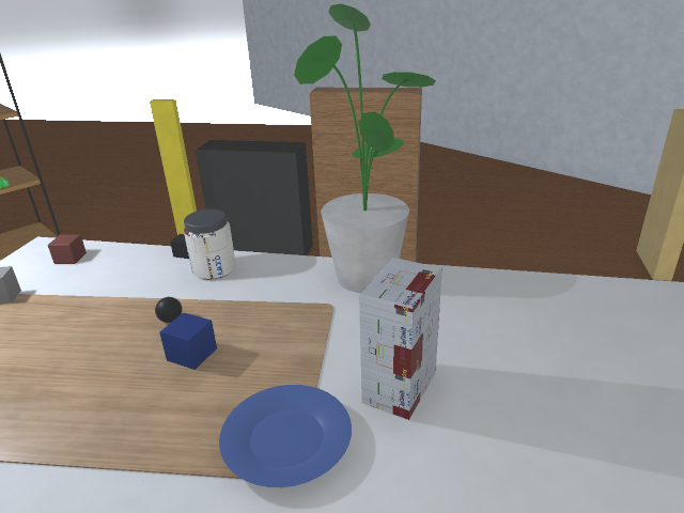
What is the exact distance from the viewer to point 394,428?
61.3cm

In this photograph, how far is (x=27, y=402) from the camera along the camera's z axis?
2.194ft

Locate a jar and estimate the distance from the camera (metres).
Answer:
(210, 244), 0.883 metres

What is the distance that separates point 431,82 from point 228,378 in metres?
0.554

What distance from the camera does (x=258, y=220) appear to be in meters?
2.714

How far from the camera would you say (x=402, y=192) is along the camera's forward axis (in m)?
2.333

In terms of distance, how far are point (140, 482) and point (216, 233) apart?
0.426 meters

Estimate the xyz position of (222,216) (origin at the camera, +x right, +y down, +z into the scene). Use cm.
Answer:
(-20.3, -6.8, 89.8)

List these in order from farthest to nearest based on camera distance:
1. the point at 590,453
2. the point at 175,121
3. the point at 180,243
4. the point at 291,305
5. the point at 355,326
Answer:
the point at 175,121
the point at 180,243
the point at 291,305
the point at 355,326
the point at 590,453

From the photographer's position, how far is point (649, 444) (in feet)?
1.901

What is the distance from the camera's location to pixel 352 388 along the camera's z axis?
672 mm

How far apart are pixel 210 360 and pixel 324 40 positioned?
1.554 feet

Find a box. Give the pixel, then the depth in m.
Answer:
(399, 336), 0.570 m

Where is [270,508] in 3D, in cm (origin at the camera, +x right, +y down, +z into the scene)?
(-7.1, 25.2, 52.8)

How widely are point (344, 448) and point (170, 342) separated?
11.26 inches

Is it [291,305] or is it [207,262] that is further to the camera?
[207,262]

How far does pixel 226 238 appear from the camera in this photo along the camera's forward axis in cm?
89.9

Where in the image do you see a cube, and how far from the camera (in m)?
[66, 249], 0.974 m

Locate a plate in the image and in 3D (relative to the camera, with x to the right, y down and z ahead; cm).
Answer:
(285,435), at (-6.4, 20.4, 60.1)

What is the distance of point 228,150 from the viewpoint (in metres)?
2.569

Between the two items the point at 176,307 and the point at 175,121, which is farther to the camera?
the point at 175,121
